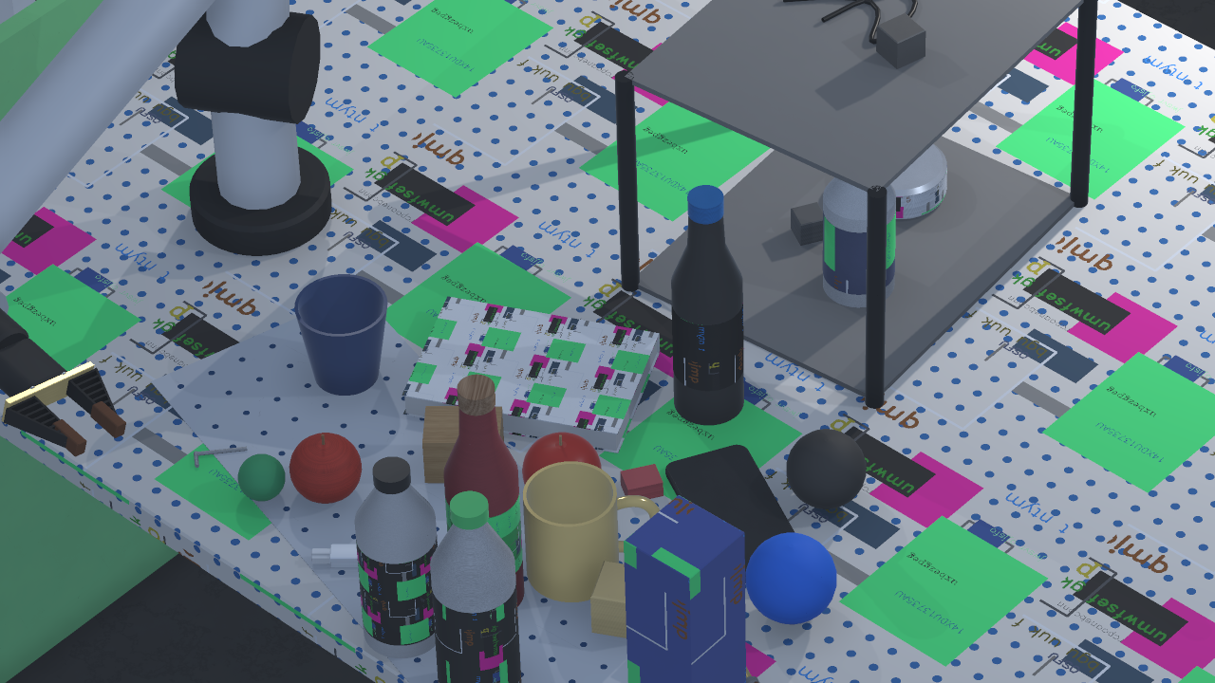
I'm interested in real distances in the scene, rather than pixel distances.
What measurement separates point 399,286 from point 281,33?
0.253m

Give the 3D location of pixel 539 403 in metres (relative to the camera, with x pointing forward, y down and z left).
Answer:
(4.365, 0.053, 0.058)

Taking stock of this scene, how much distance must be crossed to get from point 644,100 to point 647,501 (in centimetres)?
60.4

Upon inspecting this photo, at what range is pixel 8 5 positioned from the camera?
571.2 centimetres

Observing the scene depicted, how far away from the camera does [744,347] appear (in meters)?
4.445

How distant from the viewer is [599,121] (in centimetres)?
467.4

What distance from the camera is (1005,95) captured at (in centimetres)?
468.7

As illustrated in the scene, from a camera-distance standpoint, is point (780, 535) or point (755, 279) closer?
point (780, 535)

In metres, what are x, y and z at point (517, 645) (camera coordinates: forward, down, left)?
(4.096, 0.242, 0.071)

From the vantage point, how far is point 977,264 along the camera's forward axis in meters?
4.509

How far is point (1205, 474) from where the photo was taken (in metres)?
4.314

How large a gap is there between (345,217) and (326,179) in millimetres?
40

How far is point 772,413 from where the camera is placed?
4.383m

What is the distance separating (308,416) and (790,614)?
0.491 metres

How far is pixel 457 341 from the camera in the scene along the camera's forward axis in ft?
14.517
